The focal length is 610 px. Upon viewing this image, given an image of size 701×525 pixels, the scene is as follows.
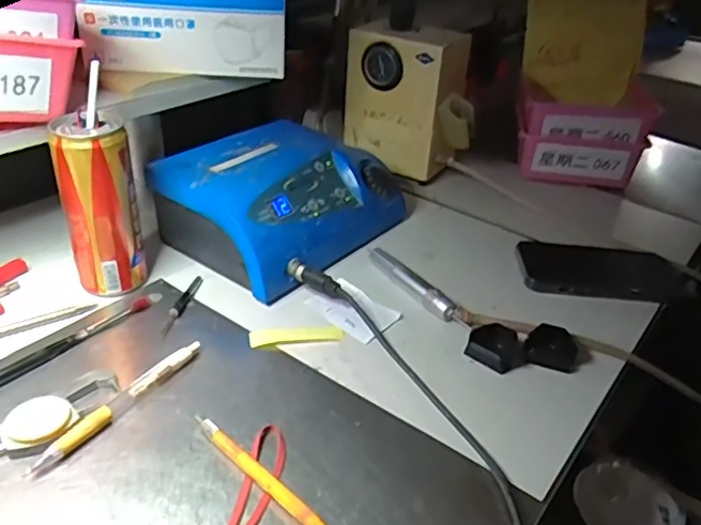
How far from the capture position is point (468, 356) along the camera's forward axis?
484 millimetres

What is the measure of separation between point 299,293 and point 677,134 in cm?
73.3

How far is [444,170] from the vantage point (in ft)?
2.470

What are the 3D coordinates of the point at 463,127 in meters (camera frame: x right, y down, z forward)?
(0.135, -0.160, 0.723)

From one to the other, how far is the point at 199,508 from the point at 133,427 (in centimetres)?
8.1

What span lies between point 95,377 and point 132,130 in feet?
0.940

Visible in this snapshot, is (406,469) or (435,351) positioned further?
(435,351)

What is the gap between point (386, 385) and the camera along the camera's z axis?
1.488 feet

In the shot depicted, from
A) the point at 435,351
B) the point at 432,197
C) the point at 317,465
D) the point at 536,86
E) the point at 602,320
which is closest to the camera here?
the point at 317,465

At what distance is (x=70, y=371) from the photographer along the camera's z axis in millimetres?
437

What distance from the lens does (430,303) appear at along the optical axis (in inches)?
20.77

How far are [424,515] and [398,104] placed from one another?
0.496 meters

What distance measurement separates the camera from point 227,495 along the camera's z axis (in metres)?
0.357

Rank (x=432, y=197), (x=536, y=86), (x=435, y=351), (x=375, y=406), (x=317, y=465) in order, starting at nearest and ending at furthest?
(x=317, y=465) → (x=375, y=406) → (x=435, y=351) → (x=432, y=197) → (x=536, y=86)

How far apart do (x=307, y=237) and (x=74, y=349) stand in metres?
0.211

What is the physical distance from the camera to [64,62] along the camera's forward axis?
46.2 cm

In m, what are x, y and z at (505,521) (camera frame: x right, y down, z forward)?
(0.091, 0.153, 0.359)

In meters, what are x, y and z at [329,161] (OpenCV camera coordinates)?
(-0.022, -0.102, 0.615)

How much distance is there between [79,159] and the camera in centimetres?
45.6

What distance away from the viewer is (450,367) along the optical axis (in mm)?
476

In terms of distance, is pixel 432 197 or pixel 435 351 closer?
pixel 435 351

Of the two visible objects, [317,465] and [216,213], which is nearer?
[317,465]

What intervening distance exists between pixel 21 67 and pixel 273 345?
0.897ft
